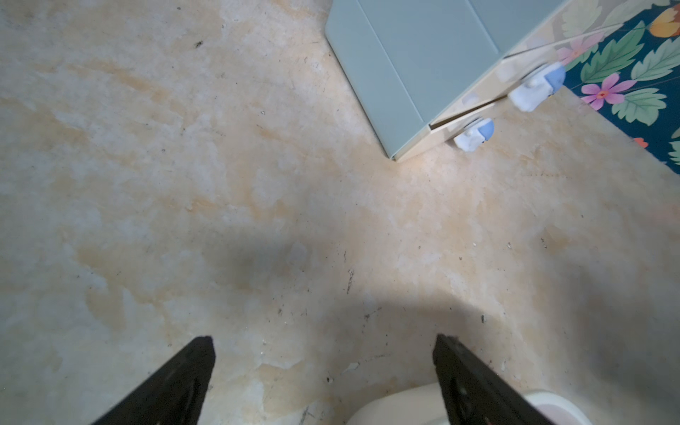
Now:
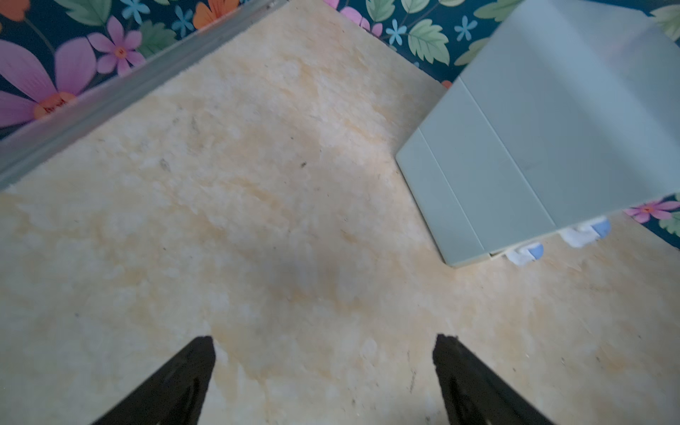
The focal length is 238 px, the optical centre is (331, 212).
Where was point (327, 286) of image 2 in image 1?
[240, 191]
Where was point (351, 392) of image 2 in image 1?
[277, 302]
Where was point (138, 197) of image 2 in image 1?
out of view
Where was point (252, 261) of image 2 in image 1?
[131, 168]
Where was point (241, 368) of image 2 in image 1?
[128, 292]
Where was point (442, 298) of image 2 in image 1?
[384, 195]
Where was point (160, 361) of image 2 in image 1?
[3, 297]
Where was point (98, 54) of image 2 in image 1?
out of view
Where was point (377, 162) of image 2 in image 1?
[302, 42]
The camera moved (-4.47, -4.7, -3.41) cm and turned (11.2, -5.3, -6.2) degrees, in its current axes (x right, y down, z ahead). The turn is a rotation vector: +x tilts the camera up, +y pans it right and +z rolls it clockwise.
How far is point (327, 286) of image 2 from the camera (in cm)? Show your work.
In image 1: (240, 191)
Lens distortion: small
Corrected for the turn = (240, 191) rotated by (-11.2, 5.3, 6.2) degrees = (265, 229)
Disparity in x = 265 - 327 = -62 px
Pixels from centre = 265 - 331 = -66 px
Depth = (focal length × move right - pixels from centre × move ahead) / disparity = (238 × (-4.47) - (-66) × (-3.41)) / (-62) = (-1063.86 - 225.06) / (-62) = -1288.92 / (-62) = 20.8 cm
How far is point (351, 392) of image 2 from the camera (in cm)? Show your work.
In image 1: (277, 302)
Lens distortion: small, but non-square pixels can throw off triangulation
Depth ≈ 18.2 cm
